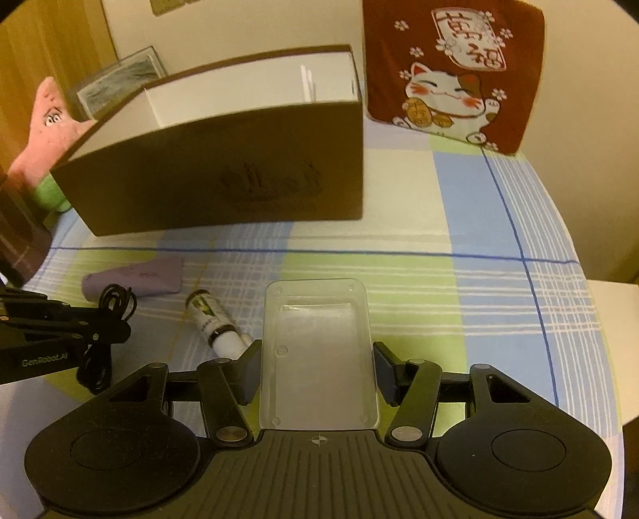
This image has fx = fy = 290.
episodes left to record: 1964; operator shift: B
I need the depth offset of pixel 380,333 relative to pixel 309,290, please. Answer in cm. 7.1 centimetres
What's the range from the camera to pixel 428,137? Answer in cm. 35.7 centimetres
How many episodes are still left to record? There are 1964 episodes left to record.
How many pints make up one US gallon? Eight pints.
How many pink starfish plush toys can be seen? There is one pink starfish plush toy.
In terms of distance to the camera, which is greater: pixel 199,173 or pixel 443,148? pixel 443,148
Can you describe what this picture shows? A black gripper reaches over a table with a checked cloth, where a clear plastic container, an open brown box, a plush toy and a few small items are sitting.
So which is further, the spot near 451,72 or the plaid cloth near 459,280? the spot near 451,72
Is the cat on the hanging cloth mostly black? No, it's mostly white.
